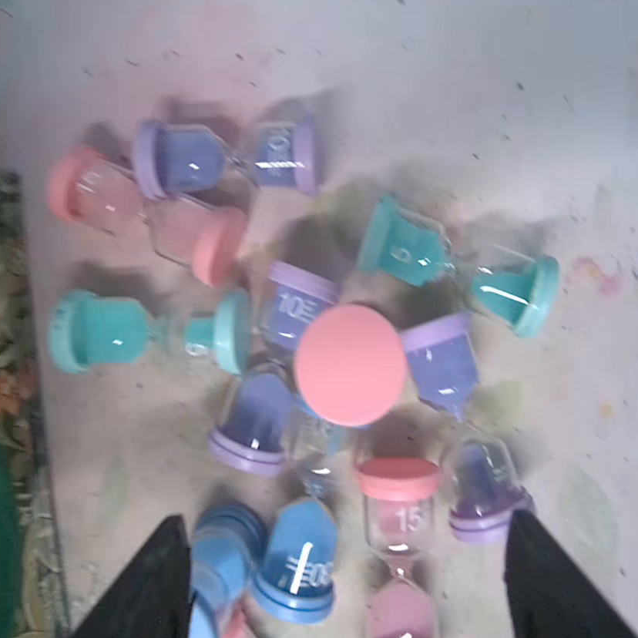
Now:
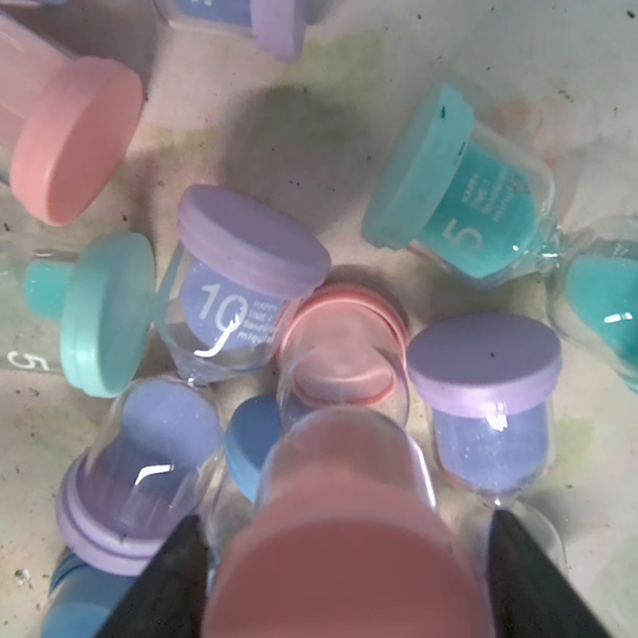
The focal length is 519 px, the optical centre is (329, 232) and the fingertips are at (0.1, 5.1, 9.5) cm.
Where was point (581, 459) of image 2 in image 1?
[519, 409]
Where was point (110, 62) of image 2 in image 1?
[232, 208]
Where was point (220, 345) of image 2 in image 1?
[292, 326]
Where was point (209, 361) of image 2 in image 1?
[288, 338]
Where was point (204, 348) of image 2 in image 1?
[284, 331]
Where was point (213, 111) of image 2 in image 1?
[278, 231]
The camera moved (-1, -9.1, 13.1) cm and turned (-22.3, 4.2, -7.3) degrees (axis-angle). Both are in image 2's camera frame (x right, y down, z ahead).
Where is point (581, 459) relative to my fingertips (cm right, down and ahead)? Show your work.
Match in image 1: (519, 409)
Lens distortion: small
Without the rotation = (519, 409) rotated by (22.3, -4.2, 7.3) degrees = (457, 218)
Shift in y = 218 - 459 = -241 px
Pixels from centre = 218 - 232 = -14 px
Depth = (focal length * move down - pixels from centre * move ahead) / shift = (519 * (-9.1) - (-14) * 13.1) / (-241) = (-4722.9 - (-183.4)) / (-241) = -4539.5 / (-241) = 18.8 cm
Right of the camera ≈ 9.1 cm
Down from the camera ≈ 7.7 cm
Offset = (right, down, depth) - fingertips = (9.1, 7.7, 18.8) - (0.1, 5.1, 9.5) = (9.0, 2.6, 9.3) cm
Is that point where the fingertips would close? no
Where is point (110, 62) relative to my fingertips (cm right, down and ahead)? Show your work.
Match in image 1: (232, 208)
Lens distortion: small, but non-square pixels can throw off triangulation
Depth ≈ 13.4 cm
Right of the camera ≈ -5.7 cm
Down from the camera ≈ -4.1 cm
Offset = (right, down, depth) - fingertips = (-5.7, -4.1, 13.4) - (0.1, 5.1, 9.5) = (-5.8, -9.2, 3.9) cm
Is that point where the fingertips would close? no
